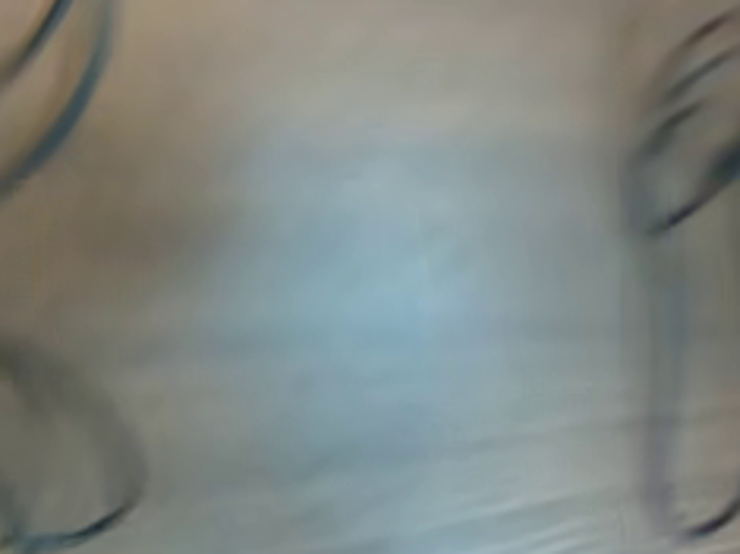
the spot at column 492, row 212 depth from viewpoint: 41.7 centimeters
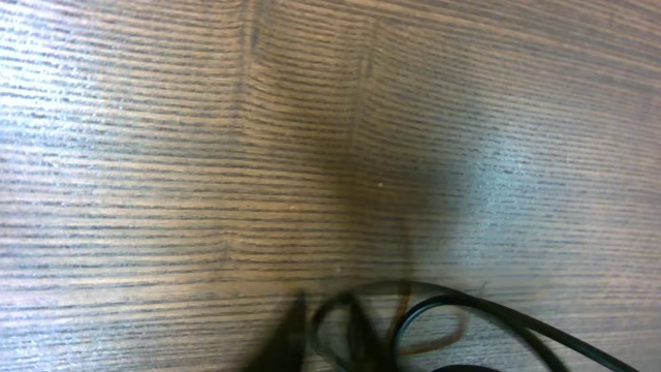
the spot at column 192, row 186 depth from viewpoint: 9.8 centimeters
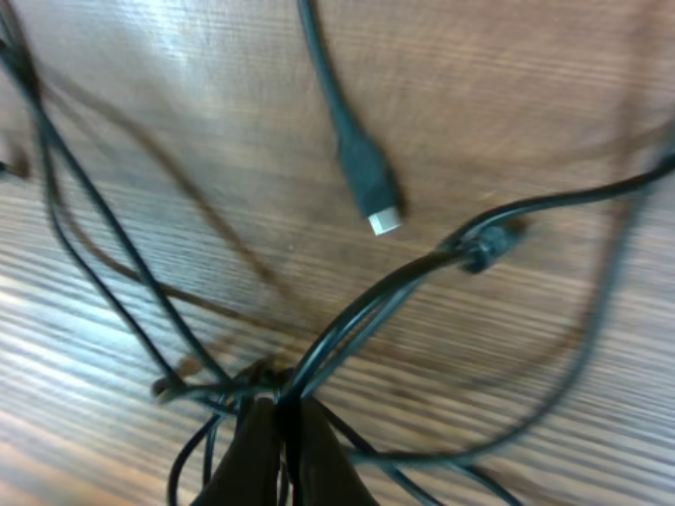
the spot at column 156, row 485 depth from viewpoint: 20.4 centimeters
